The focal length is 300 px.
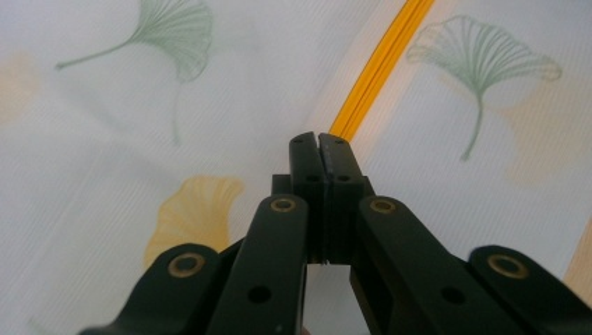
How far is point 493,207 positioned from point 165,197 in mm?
124

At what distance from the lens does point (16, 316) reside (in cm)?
10.3

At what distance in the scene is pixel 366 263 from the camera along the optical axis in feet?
0.24

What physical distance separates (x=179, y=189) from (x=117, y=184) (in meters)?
0.02

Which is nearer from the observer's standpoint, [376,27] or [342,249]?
[342,249]

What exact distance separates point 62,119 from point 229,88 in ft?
0.22

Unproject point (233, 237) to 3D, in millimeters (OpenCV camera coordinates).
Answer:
(-23, 25, 109)

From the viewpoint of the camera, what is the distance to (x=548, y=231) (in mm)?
116

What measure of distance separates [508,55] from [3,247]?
0.21 meters

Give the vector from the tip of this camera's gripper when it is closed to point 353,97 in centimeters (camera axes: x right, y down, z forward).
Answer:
(1.8, -2.4, 1.3)

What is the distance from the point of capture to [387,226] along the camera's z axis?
2.61 inches

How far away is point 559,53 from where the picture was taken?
130 mm

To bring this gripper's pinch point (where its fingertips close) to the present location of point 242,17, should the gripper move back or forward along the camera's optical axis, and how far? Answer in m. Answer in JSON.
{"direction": "forward", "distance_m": 0.019}

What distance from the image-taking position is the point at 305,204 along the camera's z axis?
0.238 feet

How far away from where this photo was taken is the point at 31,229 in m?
0.11

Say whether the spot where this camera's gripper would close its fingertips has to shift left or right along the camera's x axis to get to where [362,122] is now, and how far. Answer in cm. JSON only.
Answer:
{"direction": "right", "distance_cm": 2.1}

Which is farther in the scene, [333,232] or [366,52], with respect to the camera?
[366,52]

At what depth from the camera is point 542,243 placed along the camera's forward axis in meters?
0.11

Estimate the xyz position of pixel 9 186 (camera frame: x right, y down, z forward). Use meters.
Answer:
(-0.106, 0.007, 0.111)

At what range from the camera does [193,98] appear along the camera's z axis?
0.12 metres

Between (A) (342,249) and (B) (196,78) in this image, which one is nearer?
(A) (342,249)

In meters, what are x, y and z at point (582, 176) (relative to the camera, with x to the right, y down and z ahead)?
(0.115, 0.004, 0.121)

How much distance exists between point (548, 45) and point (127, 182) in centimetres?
18.2

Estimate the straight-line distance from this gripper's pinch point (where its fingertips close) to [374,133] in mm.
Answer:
29

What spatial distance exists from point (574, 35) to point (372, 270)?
0.481ft
